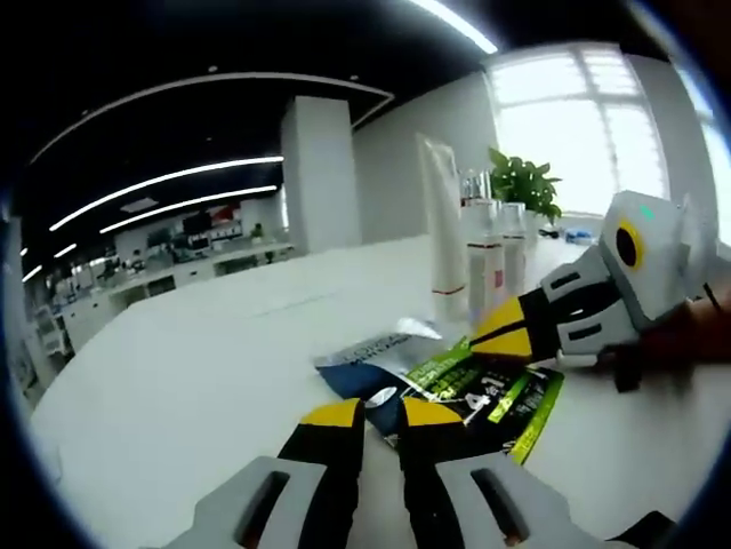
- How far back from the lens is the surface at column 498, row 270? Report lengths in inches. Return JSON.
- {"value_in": 7.6}
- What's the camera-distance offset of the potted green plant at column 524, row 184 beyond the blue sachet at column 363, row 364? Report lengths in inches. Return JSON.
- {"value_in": 20.5}
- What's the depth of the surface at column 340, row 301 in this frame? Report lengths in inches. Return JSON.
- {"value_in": 13.9}
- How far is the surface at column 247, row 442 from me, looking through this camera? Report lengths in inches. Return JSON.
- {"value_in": 4.3}
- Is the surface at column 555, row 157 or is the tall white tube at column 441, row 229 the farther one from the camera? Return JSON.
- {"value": "surface at column 555, row 157"}
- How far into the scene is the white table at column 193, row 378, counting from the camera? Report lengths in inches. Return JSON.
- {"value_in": 6.6}
